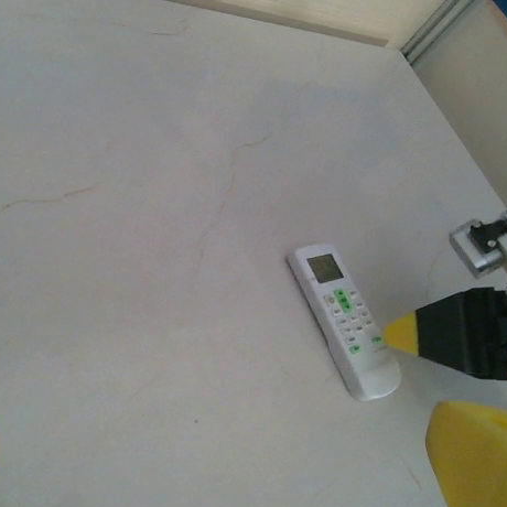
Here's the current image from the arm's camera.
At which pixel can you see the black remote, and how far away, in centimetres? I can't tell, because I don't see any black remote.
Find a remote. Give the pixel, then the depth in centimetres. (344, 320), 38.6 cm
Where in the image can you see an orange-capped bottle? I can't answer that: there isn't an orange-capped bottle in the photo.
